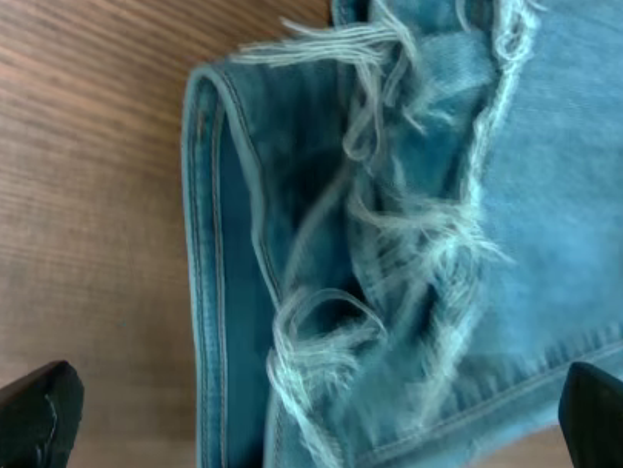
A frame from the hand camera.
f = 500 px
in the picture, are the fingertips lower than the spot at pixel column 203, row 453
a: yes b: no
b
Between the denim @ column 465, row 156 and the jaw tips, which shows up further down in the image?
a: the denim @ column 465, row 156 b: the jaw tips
b
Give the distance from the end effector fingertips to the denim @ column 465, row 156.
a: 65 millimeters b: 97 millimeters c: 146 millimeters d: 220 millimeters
b
